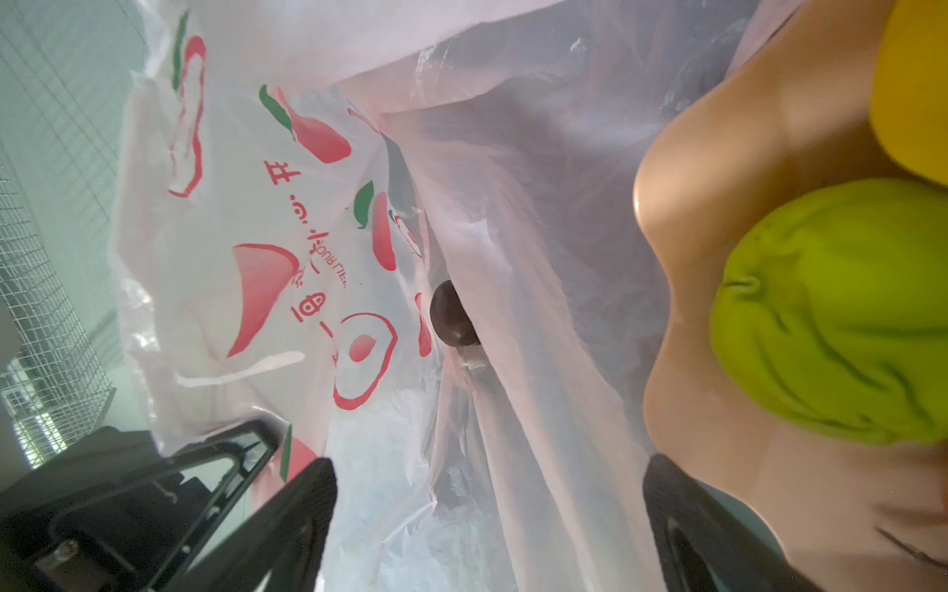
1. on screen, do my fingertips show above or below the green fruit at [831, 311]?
In the picture, the fingertips are below the green fruit at [831, 311].
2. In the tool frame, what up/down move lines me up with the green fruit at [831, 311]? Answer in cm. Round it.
The gripper should go 5 cm up.
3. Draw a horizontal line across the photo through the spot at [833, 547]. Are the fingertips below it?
No.
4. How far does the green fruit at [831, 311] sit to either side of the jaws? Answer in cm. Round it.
For the green fruit at [831, 311]: 8 cm right.
